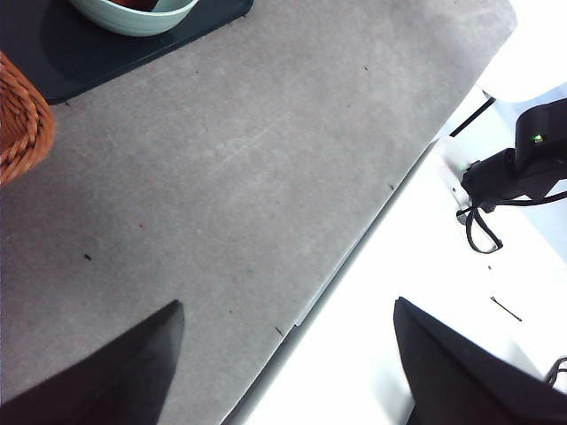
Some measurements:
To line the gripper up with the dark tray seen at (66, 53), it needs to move 17.9 cm to the left.
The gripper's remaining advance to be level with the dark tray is 24.0 cm.
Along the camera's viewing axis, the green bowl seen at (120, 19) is 30.6 cm out.
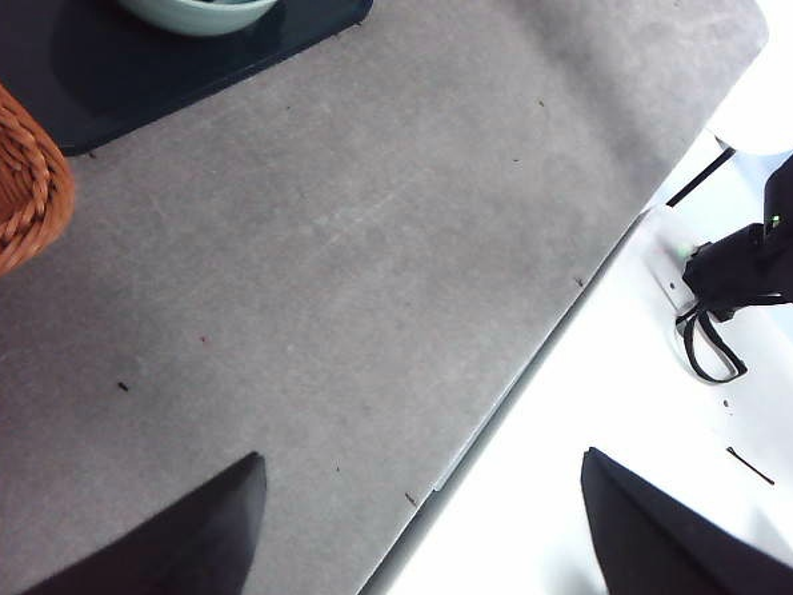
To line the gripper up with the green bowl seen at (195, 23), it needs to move 13.0 cm to the left.
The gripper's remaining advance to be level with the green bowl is 27.3 cm.
